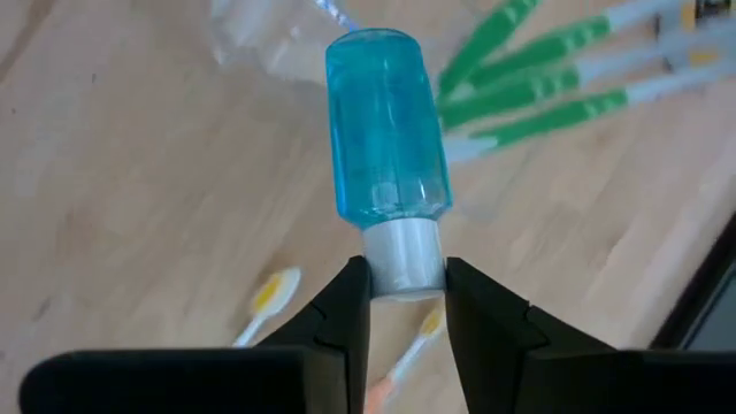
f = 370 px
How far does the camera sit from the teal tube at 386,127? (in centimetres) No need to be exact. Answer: 10 cm.
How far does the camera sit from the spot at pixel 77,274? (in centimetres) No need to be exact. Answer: 18 cm.
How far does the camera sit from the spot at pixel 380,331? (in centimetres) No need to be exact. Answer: 24 cm.
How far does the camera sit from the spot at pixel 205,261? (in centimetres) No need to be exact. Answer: 19 cm.
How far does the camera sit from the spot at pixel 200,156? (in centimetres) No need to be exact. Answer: 18 cm.
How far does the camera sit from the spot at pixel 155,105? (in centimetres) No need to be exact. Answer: 17 cm.
